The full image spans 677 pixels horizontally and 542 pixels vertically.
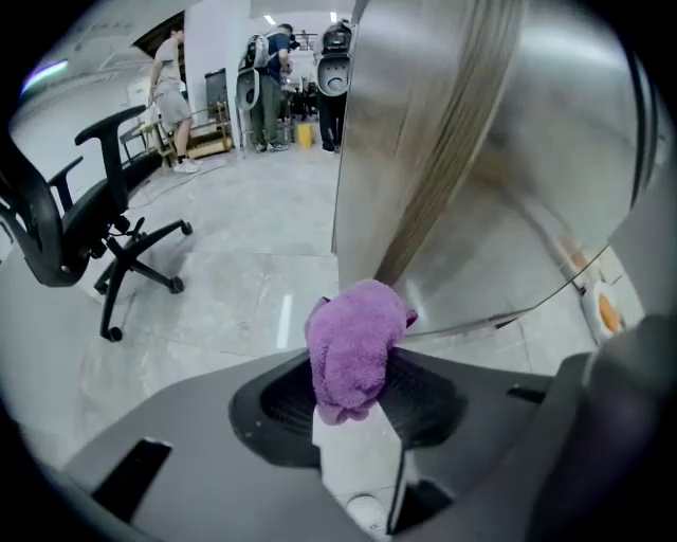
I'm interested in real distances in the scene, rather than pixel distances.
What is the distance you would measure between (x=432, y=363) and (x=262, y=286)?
0.59 m

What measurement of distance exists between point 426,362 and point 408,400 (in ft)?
0.08

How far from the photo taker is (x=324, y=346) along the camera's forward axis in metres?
0.09

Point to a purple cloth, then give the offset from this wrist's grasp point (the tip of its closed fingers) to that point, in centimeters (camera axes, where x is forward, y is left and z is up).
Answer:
[354, 346], offset (-2.6, 0.0, 1.0)

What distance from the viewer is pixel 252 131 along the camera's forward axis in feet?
4.79

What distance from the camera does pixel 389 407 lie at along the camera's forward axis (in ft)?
0.27

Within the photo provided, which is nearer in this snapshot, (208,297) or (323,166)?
(208,297)

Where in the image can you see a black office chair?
[75,229]

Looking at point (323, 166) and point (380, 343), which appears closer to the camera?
point (380, 343)

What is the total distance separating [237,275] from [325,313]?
614 millimetres

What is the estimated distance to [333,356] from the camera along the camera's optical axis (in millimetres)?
85

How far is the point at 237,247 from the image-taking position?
65.5 centimetres

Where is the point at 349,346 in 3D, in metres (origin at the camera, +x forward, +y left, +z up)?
(0.084, -0.005, -0.043)

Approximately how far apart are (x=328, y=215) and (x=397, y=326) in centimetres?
83.6

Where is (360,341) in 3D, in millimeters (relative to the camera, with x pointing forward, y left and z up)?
(85, -11, -40)

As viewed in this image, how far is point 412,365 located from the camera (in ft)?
0.23

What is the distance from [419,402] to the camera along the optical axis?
0.06m

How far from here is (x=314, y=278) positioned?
1.961 feet

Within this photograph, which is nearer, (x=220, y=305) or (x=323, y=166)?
(x=220, y=305)
